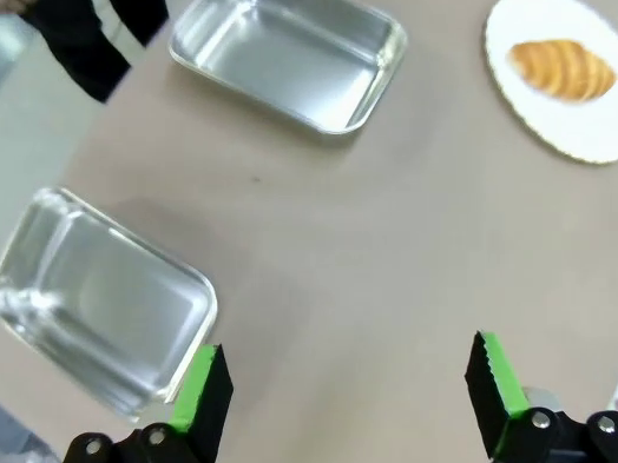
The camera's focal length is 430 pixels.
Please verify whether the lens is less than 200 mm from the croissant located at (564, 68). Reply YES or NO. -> NO
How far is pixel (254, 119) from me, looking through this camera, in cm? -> ~37.4 cm
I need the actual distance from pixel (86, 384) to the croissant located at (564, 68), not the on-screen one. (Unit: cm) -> ~52.1 cm
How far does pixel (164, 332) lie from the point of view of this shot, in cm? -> ~34.1 cm
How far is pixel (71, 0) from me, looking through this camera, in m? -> ~0.680 m
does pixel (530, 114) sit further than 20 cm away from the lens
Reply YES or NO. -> YES
